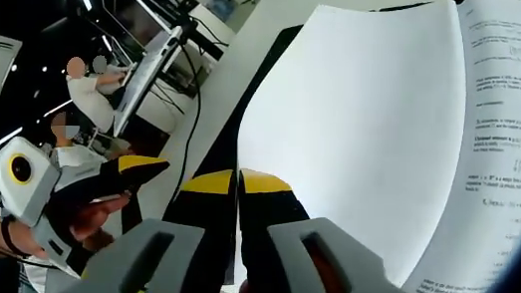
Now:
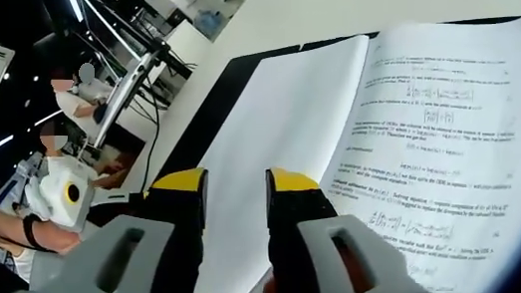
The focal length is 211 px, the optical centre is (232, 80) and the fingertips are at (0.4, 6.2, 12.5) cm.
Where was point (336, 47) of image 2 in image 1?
[421, 9]
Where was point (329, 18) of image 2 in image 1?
out of view
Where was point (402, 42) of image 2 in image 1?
[493, 7]
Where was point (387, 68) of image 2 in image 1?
[489, 29]
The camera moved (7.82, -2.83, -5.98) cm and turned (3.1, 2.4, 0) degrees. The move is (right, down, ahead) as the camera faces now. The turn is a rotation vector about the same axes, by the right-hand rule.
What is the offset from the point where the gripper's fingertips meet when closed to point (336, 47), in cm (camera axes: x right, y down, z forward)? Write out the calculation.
Match in image 1: (421, 9)
Lens distortion: too large to triangulate
Depth by eye ≈ 21.2 cm
Right of the camera ≈ 11.5 cm
Down from the camera ≈ -3.7 cm
Offset = (right, down, depth) − fingertips = (11.5, -3.7, 21.2) − (0.4, 6.2, 12.5) = (11.1, -9.9, 8.7) cm
Between the fingers? no
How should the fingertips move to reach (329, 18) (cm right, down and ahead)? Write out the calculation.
Match in image 1: out of view, so can't triangulate
Depth by eye ≈ 26.8 cm
Right of the camera ≈ 13.8 cm
Down from the camera ≈ -8.8 cm
Offset = (right, down, depth) − fingertips = (13.8, -8.8, 26.8) − (0.4, 6.2, 12.5) = (13.4, -15.0, 14.3) cm
Between the fingers? no
